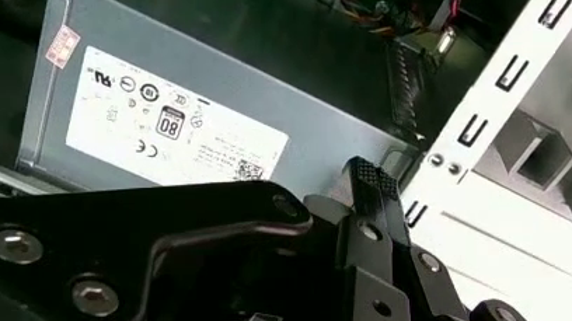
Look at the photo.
the label near x=136, y=121 tip-to-tip length: 7.7 cm
the label near x=136, y=121 depth from viewpoint: 20.8 cm
